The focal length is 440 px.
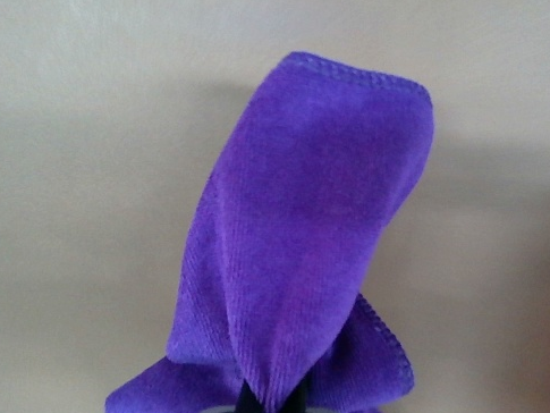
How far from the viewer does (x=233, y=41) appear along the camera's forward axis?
202mm

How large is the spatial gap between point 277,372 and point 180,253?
11.0 centimetres

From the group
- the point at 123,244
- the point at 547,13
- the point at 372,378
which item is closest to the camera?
the point at 372,378

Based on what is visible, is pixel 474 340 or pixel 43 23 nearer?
pixel 43 23

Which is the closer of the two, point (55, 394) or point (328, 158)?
point (328, 158)

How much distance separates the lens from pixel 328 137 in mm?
160

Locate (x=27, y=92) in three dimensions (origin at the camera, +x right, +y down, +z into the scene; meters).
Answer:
(-0.113, -0.052, 0.213)

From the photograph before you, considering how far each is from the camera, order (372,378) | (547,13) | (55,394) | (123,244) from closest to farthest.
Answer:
(372,378) → (547,13) → (123,244) → (55,394)

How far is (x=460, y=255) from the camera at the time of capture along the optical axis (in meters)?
0.22

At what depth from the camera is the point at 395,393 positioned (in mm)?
150

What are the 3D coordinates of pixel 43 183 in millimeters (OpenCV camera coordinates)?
(-113, -11, 224)

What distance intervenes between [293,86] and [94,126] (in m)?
0.10

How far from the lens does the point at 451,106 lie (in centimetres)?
20.4

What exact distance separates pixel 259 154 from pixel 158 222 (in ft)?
0.30

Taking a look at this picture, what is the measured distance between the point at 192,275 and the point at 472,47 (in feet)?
0.52

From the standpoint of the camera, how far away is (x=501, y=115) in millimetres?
204

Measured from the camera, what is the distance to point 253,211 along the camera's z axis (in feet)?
0.50

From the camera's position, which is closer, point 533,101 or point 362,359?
point 362,359

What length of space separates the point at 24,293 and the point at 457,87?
244 mm

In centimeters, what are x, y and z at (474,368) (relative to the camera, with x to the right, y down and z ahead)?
(11.6, 9.4, 24.1)

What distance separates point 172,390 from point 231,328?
3.4 cm

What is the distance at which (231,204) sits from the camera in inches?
6.09

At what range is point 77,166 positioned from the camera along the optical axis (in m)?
0.22
